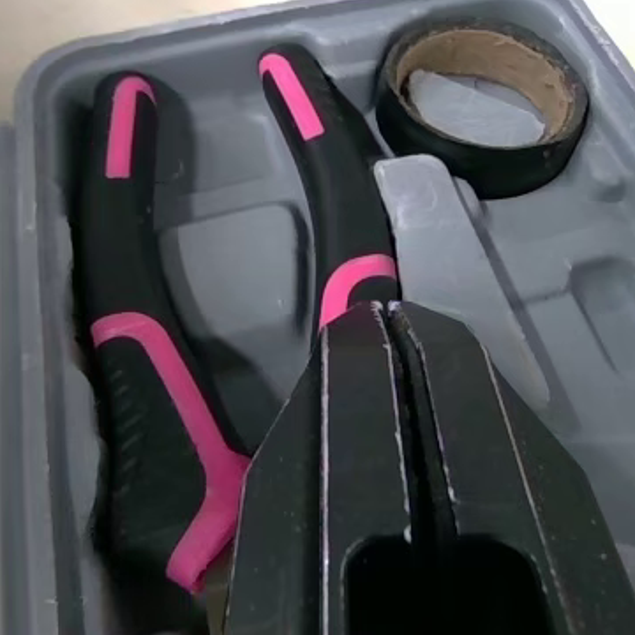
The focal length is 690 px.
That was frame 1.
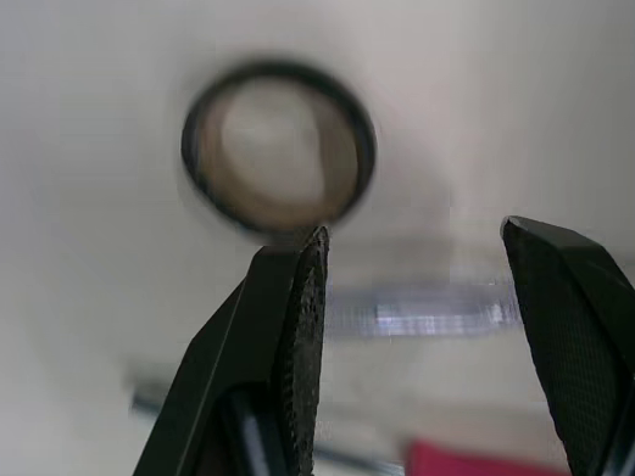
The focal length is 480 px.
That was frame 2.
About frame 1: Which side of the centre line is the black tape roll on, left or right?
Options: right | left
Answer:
right
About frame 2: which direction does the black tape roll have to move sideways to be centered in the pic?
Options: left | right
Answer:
right
